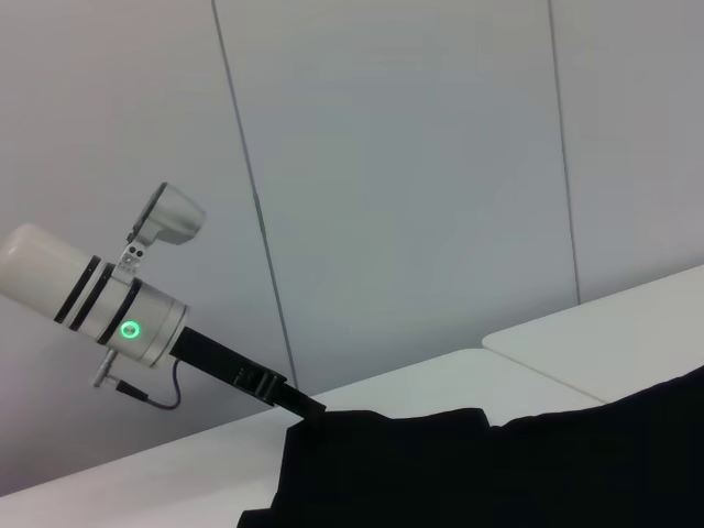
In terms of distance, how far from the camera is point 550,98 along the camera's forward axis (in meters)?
0.82

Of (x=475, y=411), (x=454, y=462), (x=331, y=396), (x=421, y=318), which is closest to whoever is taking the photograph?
(x=454, y=462)

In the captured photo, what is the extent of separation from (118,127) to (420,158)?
0.34m

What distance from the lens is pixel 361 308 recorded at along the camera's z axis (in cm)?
80.9

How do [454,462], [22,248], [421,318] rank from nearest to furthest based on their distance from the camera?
[22,248] → [454,462] → [421,318]

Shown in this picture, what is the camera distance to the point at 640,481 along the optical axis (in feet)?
1.54

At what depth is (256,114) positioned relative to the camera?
2.380 feet

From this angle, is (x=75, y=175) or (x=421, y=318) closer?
(x=75, y=175)

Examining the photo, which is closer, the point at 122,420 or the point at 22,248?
the point at 22,248

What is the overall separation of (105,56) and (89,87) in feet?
0.11

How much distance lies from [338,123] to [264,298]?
218 millimetres

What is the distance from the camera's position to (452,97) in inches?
30.91

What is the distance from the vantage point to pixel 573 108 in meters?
0.83

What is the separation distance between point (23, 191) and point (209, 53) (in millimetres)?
234

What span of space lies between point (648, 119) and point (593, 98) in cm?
8.8

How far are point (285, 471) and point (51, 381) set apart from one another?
1.027 ft

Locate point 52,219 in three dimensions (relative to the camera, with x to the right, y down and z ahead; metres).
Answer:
(-0.314, -0.049, 0.690)

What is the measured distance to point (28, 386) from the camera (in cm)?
70.8

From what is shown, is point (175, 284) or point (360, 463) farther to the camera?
point (175, 284)

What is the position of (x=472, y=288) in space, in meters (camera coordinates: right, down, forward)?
(0.145, 0.028, 0.846)

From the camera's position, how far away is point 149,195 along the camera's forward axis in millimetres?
713

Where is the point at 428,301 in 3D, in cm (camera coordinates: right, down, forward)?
(8.8, 4.4, 83.2)

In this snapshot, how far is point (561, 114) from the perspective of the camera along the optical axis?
83.1cm
